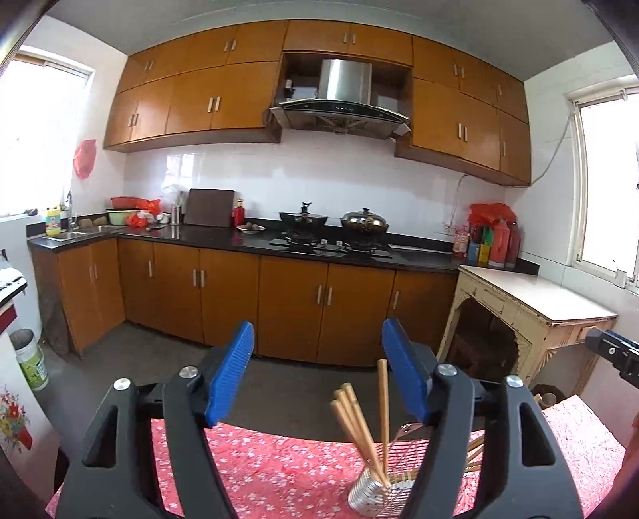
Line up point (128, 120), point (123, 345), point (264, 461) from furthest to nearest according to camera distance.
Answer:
1. point (128, 120)
2. point (123, 345)
3. point (264, 461)

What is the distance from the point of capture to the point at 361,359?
1.440m

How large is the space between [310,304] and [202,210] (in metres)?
1.128

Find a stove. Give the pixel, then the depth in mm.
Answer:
[331,247], 1452 mm

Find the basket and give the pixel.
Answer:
[380, 487]

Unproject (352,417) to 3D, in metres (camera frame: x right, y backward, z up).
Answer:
(0.032, -0.194, -0.147)

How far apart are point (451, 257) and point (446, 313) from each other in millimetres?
504

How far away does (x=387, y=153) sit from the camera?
66.59 inches

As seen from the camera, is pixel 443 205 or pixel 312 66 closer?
pixel 312 66

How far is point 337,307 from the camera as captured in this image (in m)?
1.359

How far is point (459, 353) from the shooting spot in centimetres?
114.1

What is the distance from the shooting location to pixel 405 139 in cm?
143.6

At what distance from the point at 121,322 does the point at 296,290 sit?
1432mm

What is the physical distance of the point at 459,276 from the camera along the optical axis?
1236mm

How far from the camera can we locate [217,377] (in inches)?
3.23

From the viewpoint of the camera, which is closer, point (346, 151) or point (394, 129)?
point (394, 129)

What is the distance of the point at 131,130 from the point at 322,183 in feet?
5.356

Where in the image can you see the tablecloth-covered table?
(260, 471)

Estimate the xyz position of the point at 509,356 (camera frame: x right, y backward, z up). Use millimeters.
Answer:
(979, -907, -498)

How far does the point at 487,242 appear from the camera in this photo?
159.0cm
